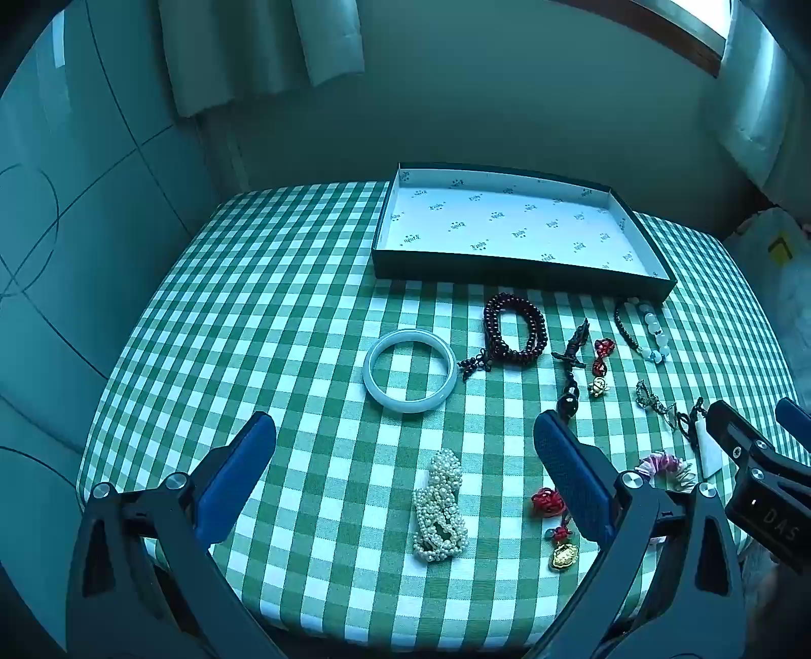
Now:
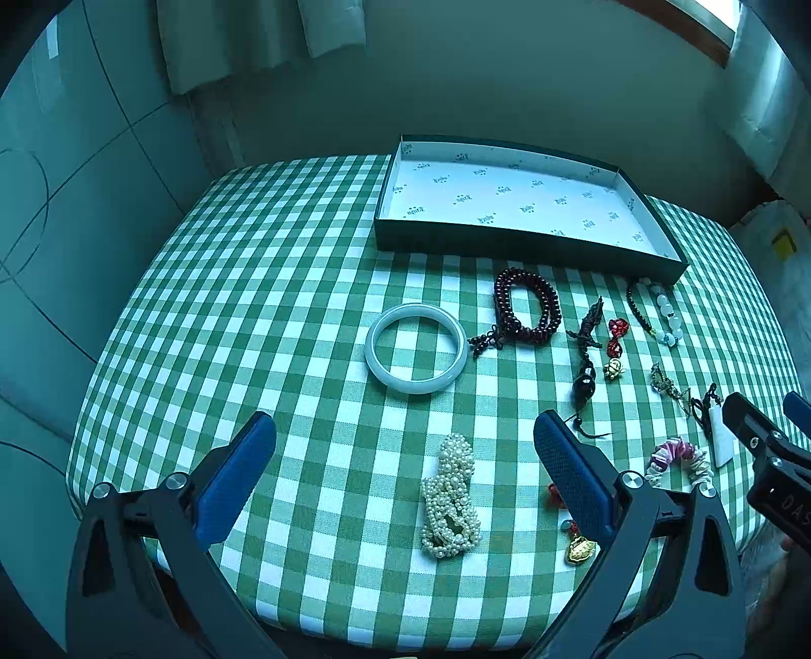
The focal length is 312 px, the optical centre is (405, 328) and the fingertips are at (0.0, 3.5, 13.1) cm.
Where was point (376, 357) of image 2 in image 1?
[373, 379]
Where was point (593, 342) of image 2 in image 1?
[577, 363]
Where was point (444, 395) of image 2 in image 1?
[435, 414]
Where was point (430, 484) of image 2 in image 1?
[420, 494]
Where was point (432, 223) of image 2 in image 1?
[427, 253]
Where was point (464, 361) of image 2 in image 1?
[454, 382]
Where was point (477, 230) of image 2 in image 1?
[470, 259]
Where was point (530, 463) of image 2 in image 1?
[515, 476]
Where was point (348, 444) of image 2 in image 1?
[347, 458]
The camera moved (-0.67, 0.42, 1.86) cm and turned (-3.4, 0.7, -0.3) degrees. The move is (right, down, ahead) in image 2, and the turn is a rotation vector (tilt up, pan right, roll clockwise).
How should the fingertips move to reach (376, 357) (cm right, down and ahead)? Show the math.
Match in image 1: (373, 379)
Lens distortion: small
With the camera's turn undone = (373, 379) rotated by (3.4, -0.7, 0.3) degrees = (369, 360)
Disparity in x = 369 - 376 = -7 px, too small to triangulate
Depth ≈ 19.9 cm
Right of the camera = (x - centre x) * depth / focal length = (376 - 405) * 19.9 / 312 = -1.8 cm
Down from the camera = (y - centre y) * depth / focal length = (357 - 328) * 19.9 / 312 = 1.8 cm
From the fingertips = (right, down, depth) - fingertips = (-1.8, 1.8, 19.9) - (0.0, 3.5, 13.1) = (-1.8, -1.7, 6.8) cm
Would the fingertips close on that exact spot? no
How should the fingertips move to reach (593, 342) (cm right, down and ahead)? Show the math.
Match in image 1: (577, 363)
Lens distortion: too large to triangulate
Depth ≈ 20.0 cm
Right of the camera ≈ 13.8 cm
Down from the camera ≈ 1.0 cm
From the fingertips = (right, down, depth) - fingertips = (13.8, 1.0, 20.0) - (0.0, 3.5, 13.1) = (13.8, -2.5, 6.9) cm
Would the fingertips close on that exact spot? no
